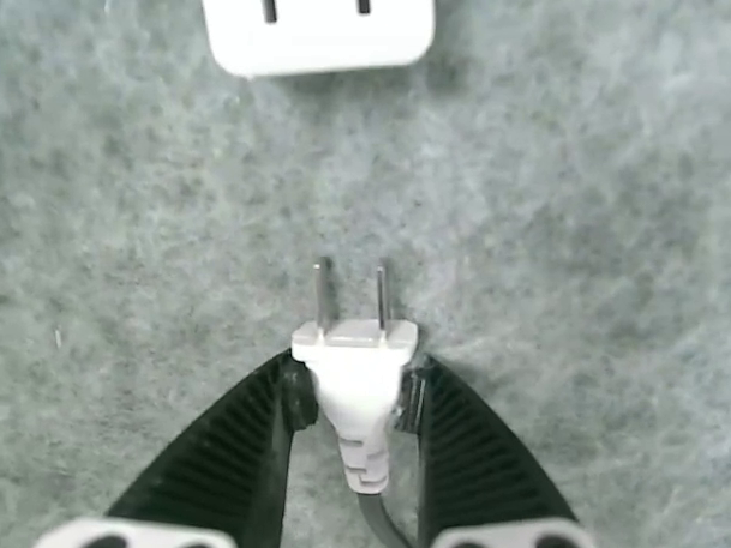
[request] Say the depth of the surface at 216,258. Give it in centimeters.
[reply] 11.1 centimeters.
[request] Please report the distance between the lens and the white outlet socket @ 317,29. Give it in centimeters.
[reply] 7.6 centimeters.
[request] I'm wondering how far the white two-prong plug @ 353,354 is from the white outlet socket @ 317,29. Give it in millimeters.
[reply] 60 millimeters.
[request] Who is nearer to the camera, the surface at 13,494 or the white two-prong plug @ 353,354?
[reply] The white two-prong plug @ 353,354.
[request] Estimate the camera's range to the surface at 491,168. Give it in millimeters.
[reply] 99 millimeters.
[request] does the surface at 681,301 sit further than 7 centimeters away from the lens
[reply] Yep.
